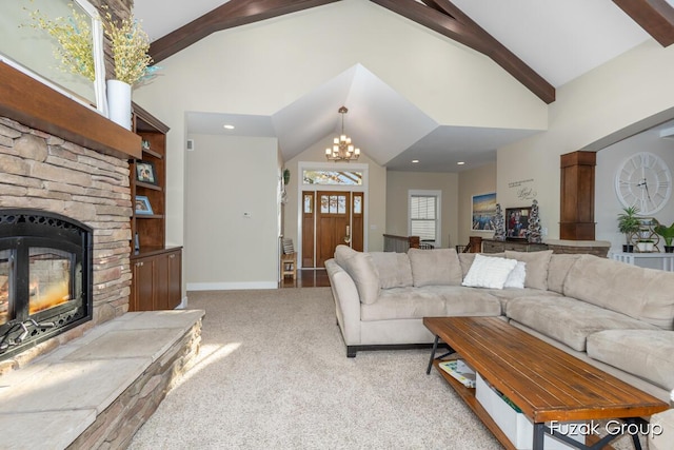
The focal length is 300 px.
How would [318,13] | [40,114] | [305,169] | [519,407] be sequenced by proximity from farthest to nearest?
1. [305,169]
2. [318,13]
3. [40,114]
4. [519,407]

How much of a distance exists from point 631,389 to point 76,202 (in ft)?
11.2

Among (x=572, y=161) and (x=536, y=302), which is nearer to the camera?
(x=536, y=302)

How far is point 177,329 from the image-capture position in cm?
226

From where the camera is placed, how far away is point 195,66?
4164mm

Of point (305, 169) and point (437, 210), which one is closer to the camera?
point (305, 169)

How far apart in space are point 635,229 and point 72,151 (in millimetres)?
6899

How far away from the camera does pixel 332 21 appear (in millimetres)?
4387

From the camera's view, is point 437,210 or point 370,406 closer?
point 370,406

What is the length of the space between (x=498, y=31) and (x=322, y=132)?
3.84m

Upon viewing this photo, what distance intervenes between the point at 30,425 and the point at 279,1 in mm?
4668

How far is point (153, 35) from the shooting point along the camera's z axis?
147 inches

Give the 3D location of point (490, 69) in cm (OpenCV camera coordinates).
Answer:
(250, -254, 487)

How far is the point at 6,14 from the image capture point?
1.58m

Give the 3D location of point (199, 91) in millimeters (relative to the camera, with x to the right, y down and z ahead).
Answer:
(-1924, -1872, 4180)

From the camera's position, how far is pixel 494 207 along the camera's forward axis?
7.58 meters

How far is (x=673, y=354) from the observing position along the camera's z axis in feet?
5.36

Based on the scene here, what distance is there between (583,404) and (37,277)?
2.97m

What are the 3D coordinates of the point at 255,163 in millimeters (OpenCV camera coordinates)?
(-1454, -1088, 5320)

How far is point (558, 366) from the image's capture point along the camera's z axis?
1.64 meters

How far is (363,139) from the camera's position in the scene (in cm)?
735

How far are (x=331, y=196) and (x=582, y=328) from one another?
6242 millimetres

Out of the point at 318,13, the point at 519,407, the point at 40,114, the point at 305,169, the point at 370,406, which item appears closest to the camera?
the point at 519,407
